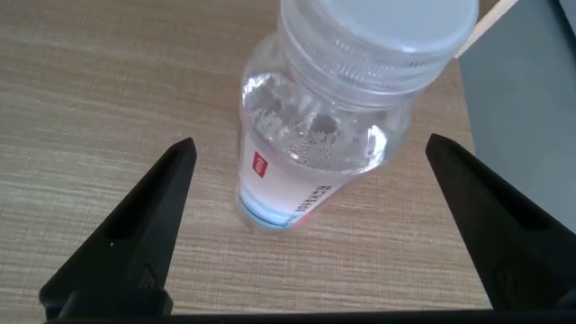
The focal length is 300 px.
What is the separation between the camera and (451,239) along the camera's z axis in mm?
256

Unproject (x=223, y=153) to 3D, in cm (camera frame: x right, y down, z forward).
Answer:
(-5.4, -0.6, 25.3)

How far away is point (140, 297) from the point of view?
6.0cm

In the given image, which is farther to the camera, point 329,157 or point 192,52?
point 192,52

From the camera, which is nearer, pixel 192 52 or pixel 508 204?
pixel 508 204

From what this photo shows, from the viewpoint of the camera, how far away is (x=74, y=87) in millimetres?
251

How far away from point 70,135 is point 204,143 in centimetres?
10.8

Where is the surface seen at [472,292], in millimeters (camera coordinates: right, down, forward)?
(158, 112, 242)

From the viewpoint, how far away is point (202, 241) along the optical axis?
22.4 cm

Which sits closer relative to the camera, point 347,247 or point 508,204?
point 508,204

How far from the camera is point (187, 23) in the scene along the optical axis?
294 mm

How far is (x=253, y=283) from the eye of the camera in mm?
218

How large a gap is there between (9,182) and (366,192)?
0.927 ft

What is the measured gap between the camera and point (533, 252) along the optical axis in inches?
2.73

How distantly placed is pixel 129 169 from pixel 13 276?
0.10 meters

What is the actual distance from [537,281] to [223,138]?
0.747 feet

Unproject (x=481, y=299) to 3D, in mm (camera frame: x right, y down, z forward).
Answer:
(165, 117, 240)

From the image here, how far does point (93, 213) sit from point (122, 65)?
137 millimetres

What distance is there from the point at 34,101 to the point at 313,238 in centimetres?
25.9

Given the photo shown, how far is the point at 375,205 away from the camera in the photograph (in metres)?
0.26

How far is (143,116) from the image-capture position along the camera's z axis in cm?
25.3
